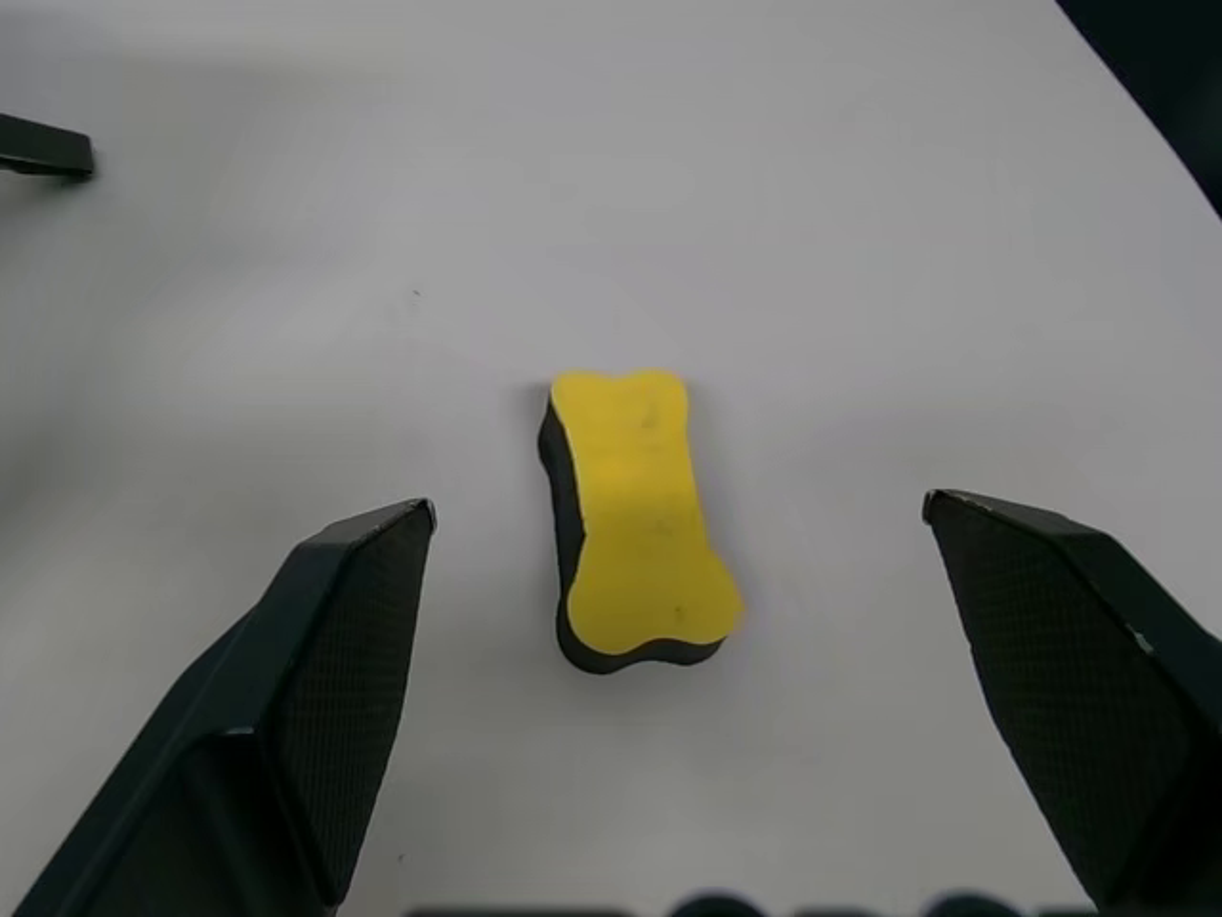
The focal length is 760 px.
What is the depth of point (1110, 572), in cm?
7.2
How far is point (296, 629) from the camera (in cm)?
6.6
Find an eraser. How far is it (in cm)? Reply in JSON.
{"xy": [634, 518], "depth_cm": 17.6}
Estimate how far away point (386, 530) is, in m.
0.086
